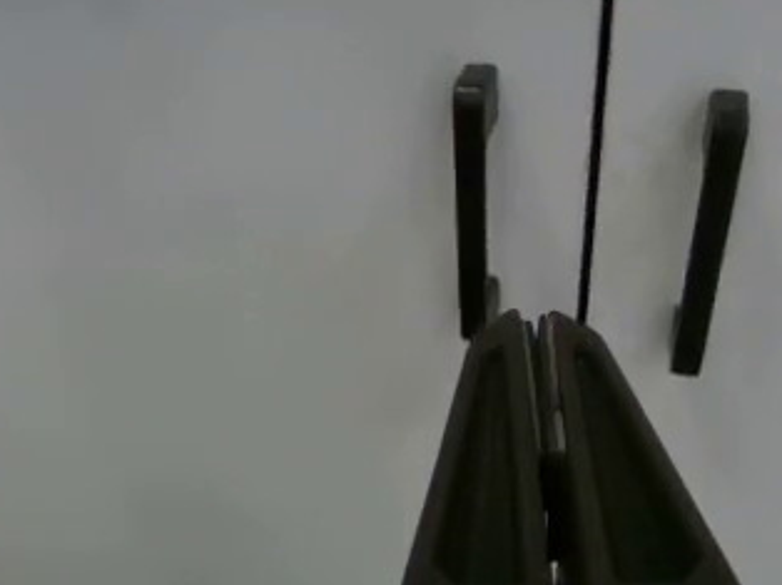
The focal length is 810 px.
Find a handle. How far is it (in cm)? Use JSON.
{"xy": [728, 100], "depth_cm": 26.3}
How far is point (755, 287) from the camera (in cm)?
31.1
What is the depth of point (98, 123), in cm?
32.4
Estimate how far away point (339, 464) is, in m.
0.416
